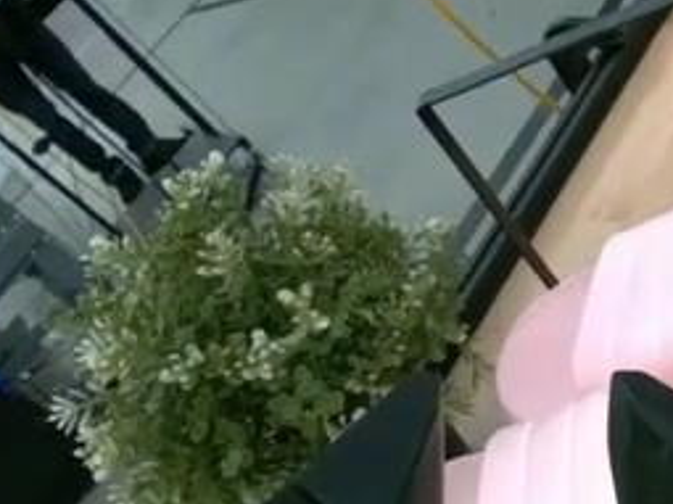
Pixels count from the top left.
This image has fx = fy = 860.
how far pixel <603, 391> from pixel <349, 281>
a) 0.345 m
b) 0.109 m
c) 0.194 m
b
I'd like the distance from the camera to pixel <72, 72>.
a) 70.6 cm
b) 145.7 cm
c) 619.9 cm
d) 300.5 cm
d
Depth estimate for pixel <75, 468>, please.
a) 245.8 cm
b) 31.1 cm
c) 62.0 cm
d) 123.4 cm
a
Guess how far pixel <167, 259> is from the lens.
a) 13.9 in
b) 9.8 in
a
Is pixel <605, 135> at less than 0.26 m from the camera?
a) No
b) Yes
a
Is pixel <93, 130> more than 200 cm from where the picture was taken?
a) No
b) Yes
b
